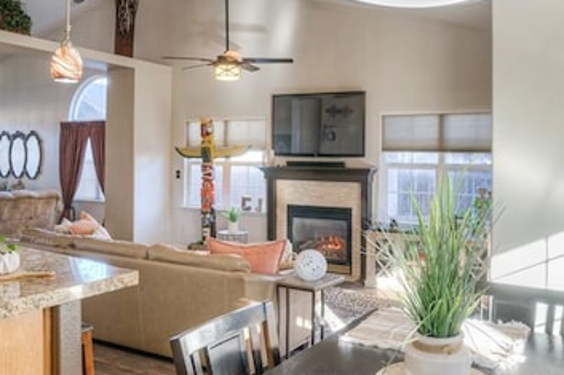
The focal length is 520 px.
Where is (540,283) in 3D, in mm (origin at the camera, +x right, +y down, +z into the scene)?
(1360, 502, 2614)

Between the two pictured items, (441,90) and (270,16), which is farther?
(270,16)

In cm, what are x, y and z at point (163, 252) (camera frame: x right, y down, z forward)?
(-84, 47, 393)

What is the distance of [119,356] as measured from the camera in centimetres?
405

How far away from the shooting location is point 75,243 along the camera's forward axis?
4.40m

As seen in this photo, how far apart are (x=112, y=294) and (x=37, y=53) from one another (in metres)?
3.74

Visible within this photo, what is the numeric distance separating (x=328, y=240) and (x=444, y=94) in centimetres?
233

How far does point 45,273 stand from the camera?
2.29 m

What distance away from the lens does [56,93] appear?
9590 millimetres

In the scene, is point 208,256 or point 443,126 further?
point 443,126

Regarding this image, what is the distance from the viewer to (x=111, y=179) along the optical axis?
798 centimetres

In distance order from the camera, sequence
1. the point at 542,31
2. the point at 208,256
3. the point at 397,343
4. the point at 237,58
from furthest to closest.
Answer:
the point at 237,58 > the point at 208,256 > the point at 542,31 > the point at 397,343

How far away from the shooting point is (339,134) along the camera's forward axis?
21.5ft

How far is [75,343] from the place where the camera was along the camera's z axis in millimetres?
2247

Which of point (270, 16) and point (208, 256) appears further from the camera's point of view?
point (270, 16)

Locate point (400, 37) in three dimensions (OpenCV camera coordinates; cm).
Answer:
(143, -181, 609)

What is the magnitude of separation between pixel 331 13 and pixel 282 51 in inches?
34.8

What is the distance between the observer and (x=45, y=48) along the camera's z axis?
6389 mm

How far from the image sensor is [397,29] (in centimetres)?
610

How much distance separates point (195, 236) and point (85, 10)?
4017 millimetres

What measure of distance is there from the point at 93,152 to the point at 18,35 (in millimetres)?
3119

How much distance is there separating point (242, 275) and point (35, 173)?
7.64 m

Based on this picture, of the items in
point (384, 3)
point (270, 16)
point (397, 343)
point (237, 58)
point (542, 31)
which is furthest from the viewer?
point (270, 16)
